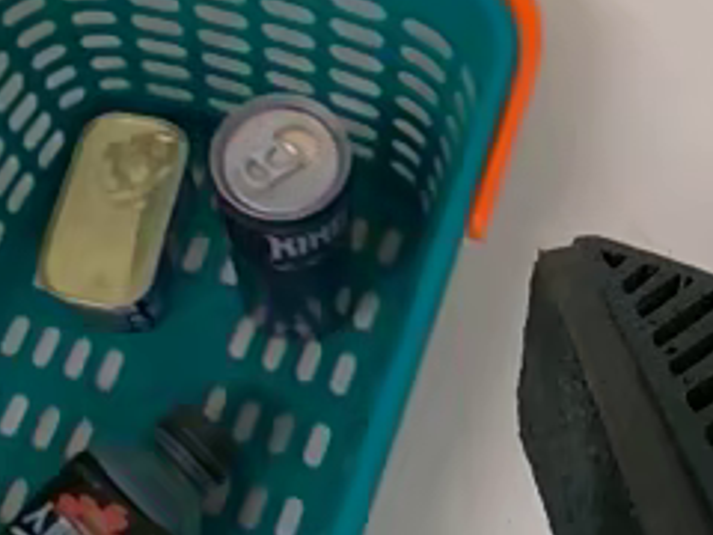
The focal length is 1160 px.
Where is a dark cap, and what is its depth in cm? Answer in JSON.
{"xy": [191, 441], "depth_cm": 50.8}
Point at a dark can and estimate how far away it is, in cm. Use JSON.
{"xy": [283, 147], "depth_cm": 45.5}
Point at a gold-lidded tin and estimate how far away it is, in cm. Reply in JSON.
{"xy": [105, 263], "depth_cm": 54.8}
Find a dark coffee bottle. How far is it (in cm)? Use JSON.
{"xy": [111, 533], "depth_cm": 47.8}
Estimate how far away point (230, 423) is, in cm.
56.4
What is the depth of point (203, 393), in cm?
57.1
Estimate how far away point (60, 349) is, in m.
0.59
